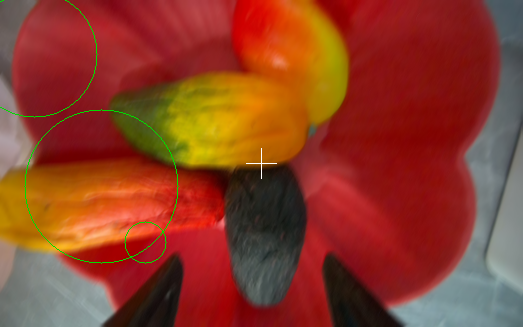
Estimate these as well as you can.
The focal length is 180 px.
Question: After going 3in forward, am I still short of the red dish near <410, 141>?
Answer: no

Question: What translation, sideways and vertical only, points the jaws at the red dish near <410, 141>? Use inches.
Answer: right: 3.4in, then up: 2.0in

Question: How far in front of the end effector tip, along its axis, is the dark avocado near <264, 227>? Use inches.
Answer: approximately 0.3in

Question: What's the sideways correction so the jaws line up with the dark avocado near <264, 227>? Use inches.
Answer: right: 0.2in

